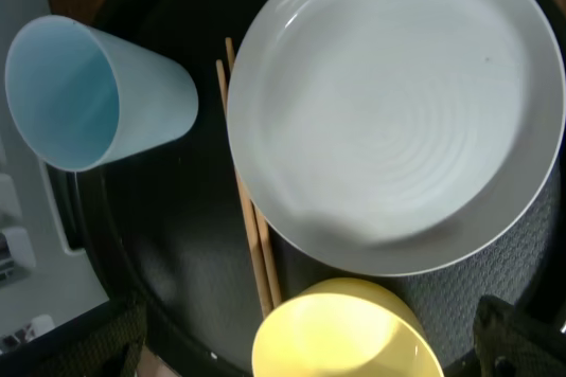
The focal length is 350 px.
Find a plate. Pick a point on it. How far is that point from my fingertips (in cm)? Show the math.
Where the fingertips would meet: at (306, 311), depth ~ 9.5 cm
Plate: at (399, 96), depth ~ 20.6 cm
Forward = object depth - fingertip depth = 20.6 - 9.5 = 11.1 cm
Right of the fingertips ~ 5.5 cm
Down from the fingertips ~ -8.8 cm
Total distance = sqrt(forward**2 + right**2 + down**2) = sqrt(11.1**2 + 5.5**2 + (-8.8)**2) = 15.2 cm
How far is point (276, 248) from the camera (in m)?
0.253
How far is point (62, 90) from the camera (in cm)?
19.9
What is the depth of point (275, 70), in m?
0.220
